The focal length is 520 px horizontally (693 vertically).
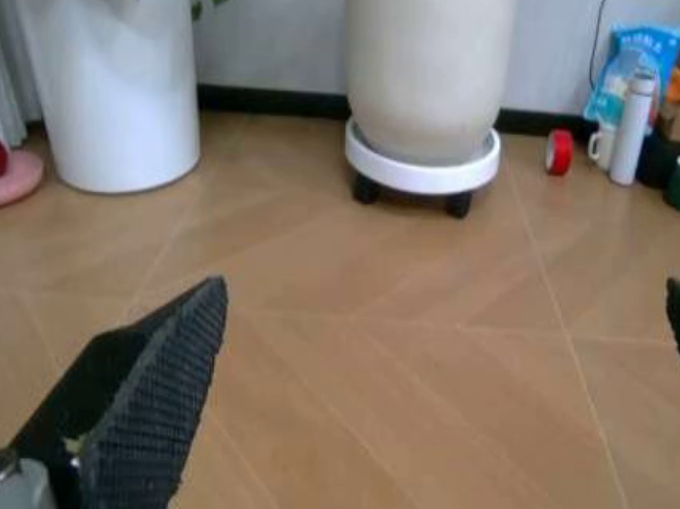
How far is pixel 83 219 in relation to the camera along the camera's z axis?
1.19 meters

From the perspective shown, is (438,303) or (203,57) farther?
(203,57)

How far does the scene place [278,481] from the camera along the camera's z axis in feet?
2.26

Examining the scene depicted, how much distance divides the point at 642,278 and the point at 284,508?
2.778 ft

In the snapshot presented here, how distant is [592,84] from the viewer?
1544mm

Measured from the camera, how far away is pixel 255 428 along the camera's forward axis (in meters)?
0.76

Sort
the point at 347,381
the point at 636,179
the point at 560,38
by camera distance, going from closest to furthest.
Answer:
the point at 347,381
the point at 636,179
the point at 560,38

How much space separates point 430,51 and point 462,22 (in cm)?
7.6

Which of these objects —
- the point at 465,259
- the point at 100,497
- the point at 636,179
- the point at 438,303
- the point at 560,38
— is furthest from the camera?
the point at 560,38

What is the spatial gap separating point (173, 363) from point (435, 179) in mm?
1086

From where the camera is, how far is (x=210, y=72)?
1.69 metres

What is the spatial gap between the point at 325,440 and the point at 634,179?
3.718ft

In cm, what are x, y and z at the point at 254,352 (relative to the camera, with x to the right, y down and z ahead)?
(-14.1, 12.5, 87.5)

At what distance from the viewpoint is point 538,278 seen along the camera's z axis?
103.9cm

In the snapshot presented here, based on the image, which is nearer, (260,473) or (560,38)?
(260,473)

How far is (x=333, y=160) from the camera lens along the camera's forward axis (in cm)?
143.6

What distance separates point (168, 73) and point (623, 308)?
1.07 m

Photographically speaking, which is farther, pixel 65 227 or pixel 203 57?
pixel 203 57

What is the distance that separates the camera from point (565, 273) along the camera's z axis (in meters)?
1.05

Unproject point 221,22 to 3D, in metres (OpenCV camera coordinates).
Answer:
(-0.357, -0.531, 1.631)

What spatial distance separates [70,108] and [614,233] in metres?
1.27

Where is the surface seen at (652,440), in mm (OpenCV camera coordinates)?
(480, 213, 727)

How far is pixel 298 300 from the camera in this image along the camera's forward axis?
97.8 cm
